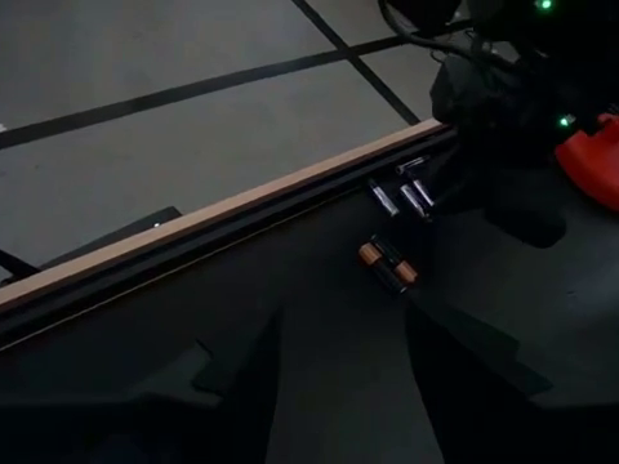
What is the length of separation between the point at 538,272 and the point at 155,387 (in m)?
0.41

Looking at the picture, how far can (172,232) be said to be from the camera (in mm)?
317

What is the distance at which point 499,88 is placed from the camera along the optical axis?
0.973ft

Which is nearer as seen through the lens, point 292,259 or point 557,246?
point 292,259

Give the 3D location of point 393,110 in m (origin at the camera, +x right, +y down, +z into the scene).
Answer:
(0.363, -0.525, 1.811)

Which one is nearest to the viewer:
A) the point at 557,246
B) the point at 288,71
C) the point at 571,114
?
the point at 571,114

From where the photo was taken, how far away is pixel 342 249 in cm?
36.2

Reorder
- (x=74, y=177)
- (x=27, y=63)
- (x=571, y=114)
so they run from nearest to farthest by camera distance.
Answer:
1. (x=571, y=114)
2. (x=74, y=177)
3. (x=27, y=63)

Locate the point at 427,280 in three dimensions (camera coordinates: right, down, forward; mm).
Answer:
(102, 42, 365)

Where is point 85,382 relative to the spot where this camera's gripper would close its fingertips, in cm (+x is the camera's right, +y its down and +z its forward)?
(-15.1, 7.6, 15.2)

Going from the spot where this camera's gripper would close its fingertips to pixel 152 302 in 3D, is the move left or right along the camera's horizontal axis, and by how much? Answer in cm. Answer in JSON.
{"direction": "left", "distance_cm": 12.1}

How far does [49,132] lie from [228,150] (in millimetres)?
587

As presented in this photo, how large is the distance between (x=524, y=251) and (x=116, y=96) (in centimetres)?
152.3

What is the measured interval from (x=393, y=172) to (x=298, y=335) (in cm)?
20.1

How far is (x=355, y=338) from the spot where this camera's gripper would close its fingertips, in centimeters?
22.2

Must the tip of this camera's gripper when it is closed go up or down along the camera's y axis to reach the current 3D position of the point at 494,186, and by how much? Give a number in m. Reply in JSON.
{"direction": "up", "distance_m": 0.052}

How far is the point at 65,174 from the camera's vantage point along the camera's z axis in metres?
1.28

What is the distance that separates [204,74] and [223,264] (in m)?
1.55

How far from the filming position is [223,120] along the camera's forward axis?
1562 millimetres

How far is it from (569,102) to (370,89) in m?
1.66

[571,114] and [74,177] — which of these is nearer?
[571,114]

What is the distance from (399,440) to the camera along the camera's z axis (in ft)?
0.94

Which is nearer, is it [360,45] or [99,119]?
[99,119]

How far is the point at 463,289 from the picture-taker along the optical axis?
36.9 cm

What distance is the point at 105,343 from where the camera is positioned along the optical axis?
0.28 m

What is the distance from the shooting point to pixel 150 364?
0.28 meters

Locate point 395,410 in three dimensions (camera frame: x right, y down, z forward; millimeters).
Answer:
(61, 128, 298)
